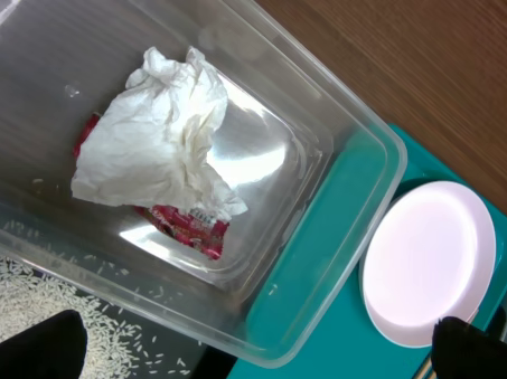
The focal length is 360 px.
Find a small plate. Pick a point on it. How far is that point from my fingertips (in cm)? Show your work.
Where the fingertips would meet: at (258, 330), depth ≈ 9.5 cm
Small plate: at (430, 257), depth ≈ 41.6 cm
Ahead = object depth − fingertip depth = 41.6 − 9.5 = 32.1 cm
Right of the fingertips ≈ 19.4 cm
Down from the fingertips ≈ 3.0 cm
Total distance = √(ahead² + right² + down²) = √(32.1² + 19.4² + 3.0²) = 37.6 cm
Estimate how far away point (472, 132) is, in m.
0.42
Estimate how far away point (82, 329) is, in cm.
9.4
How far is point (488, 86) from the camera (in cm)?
41.7
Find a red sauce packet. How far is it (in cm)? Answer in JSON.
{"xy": [194, 228], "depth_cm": 27.5}
